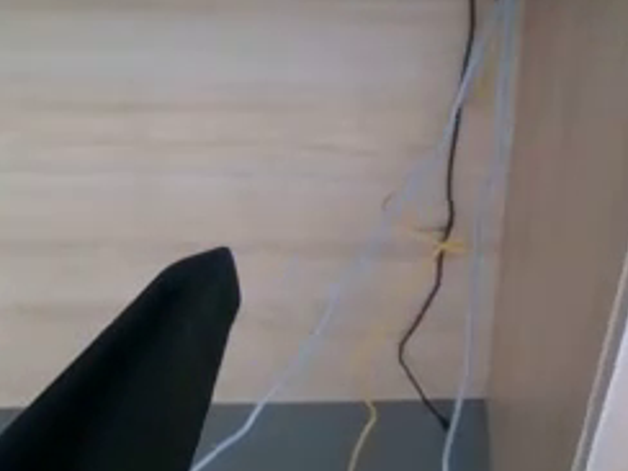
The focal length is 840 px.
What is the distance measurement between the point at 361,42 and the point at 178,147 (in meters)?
0.26

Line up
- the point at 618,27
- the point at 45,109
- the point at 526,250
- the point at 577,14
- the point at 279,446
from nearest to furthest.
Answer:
the point at 618,27
the point at 577,14
the point at 526,250
the point at 45,109
the point at 279,446

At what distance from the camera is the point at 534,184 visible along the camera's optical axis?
76.8 cm

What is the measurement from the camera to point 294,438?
130.4cm

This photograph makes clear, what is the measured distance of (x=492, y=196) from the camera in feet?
3.41

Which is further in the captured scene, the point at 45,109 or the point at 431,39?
the point at 45,109

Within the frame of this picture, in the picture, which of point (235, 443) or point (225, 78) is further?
point (235, 443)

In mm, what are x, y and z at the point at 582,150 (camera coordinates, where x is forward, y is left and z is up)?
(550, -177, 56)

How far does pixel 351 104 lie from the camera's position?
38.84 inches

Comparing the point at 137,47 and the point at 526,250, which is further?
the point at 137,47

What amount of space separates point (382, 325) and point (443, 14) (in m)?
0.48

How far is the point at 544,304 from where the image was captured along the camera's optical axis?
27.29 inches

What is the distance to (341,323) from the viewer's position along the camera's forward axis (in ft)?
4.01

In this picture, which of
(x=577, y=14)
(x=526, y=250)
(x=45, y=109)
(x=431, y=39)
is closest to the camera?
(x=577, y=14)

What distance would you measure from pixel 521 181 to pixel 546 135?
0.505ft

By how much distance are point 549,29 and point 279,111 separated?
38.3cm

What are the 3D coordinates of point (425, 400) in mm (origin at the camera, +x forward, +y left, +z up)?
(1315, -176, -257)

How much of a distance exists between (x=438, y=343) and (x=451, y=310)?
7.3 cm

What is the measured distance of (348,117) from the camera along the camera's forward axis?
997mm

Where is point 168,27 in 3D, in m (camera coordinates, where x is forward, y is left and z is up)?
(0.957, 0.138, 0.209)

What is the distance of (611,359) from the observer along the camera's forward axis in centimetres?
48.3

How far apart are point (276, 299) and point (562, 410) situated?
2.070ft

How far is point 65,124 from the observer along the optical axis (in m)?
1.05
